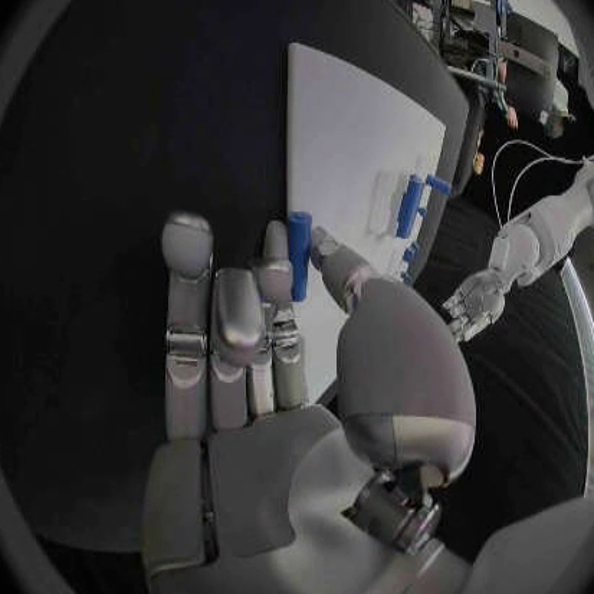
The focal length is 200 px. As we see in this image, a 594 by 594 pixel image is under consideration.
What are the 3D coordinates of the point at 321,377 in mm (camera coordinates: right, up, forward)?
(41, -108, 312)

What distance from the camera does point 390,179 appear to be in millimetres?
180

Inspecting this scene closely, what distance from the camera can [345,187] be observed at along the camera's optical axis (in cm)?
14.0

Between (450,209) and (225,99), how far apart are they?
2671 millimetres

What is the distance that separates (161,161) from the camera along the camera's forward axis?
0.062 meters

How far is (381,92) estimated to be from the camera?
0.377ft

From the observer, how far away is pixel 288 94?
79 millimetres

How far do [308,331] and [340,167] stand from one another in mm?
133

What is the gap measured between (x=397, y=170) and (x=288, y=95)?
161mm

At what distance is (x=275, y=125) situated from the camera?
8.7cm

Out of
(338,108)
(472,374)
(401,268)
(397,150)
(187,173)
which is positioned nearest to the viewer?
(187,173)

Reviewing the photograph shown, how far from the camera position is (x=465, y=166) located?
0.936 metres

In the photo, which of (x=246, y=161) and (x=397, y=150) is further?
(x=397, y=150)

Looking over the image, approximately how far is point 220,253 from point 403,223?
20.0 centimetres

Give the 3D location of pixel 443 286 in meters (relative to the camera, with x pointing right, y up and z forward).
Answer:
(1.034, 0.056, 1.124)

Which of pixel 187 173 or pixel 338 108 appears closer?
pixel 187 173

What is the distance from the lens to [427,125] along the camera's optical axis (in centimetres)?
19.4

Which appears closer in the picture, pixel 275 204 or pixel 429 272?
pixel 275 204

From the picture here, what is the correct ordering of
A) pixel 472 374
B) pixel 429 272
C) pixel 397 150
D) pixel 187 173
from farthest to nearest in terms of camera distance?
pixel 429 272
pixel 472 374
pixel 397 150
pixel 187 173

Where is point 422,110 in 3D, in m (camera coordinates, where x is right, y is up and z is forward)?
(0.154, 0.188, 0.166)

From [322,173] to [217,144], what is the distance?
0.231ft

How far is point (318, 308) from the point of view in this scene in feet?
0.641

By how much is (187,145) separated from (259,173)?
40 millimetres
